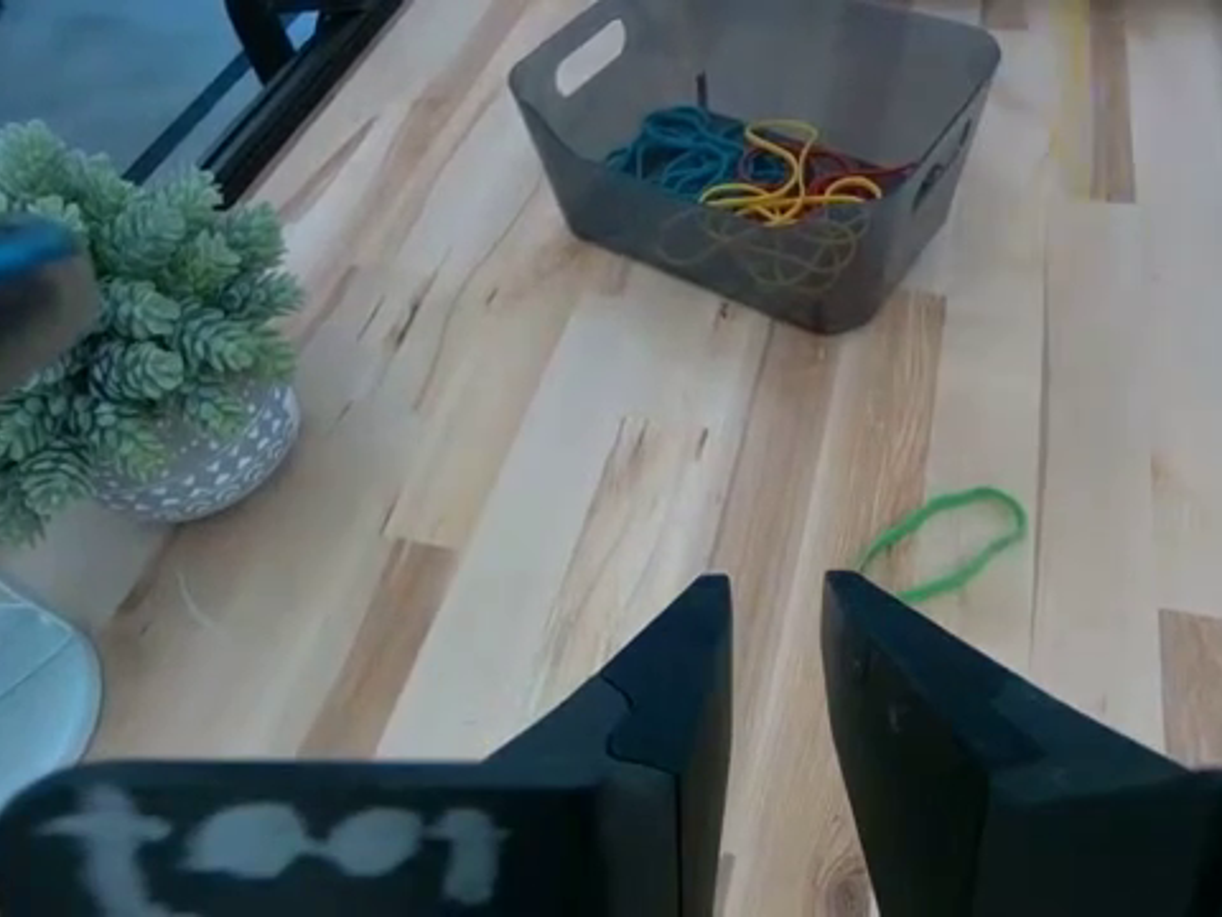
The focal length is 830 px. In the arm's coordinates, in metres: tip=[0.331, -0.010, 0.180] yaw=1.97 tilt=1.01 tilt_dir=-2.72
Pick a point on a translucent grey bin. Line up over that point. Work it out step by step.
Translucent grey bin: pixel (874, 72)
Going straight down, the gripper lands at: (769, 893)
Gap right in the image ≈ 0.068 m
Gap up in the image ≈ 0.354 m
Image right, in the arm's axes = (cos(yaw), sin(yaw)) = (cos(1.97), sin(1.97)) = (-0.389, 0.921)
Image up, in the arm's axes = (-sin(yaw), cos(yaw)) = (-0.921, -0.389)
Move = gap right × image right + gap up × image up = 0.068 × (-0.389, 0.921) + 0.354 × (-0.921, -0.389) = (-0.352, -0.075) m
New position = tip + move = (0.331, -0.010) + (-0.352, -0.075) = (-0.021, -0.085) m
Distance to move = √((-0.352)² + (-0.075)²) = 0.360 m
Lined up to begin with (within 0.02 m)? 0.360 ≥ 0.02, so no
